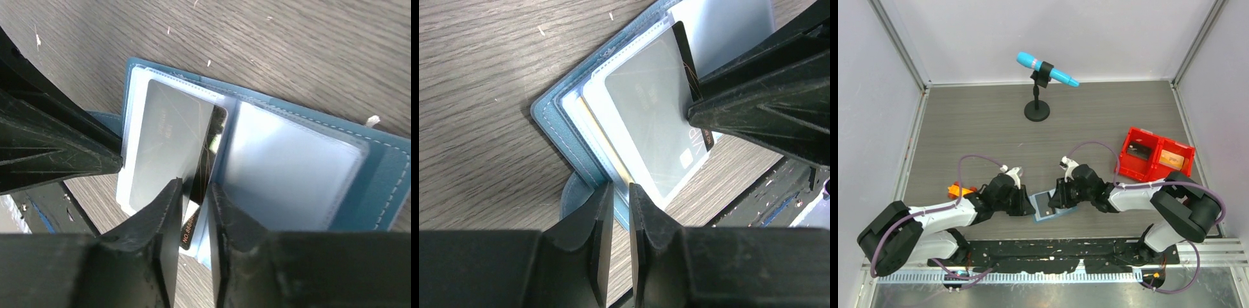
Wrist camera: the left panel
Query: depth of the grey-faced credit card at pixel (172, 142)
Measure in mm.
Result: Approximately 157mm.
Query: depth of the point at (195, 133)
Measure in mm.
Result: Approximately 147mm.
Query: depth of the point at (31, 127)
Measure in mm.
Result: Approximately 137mm.
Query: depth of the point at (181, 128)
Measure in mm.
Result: Approximately 151mm.
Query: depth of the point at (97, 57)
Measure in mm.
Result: Approximately 201mm.
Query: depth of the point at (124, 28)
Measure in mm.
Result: Approximately 178mm.
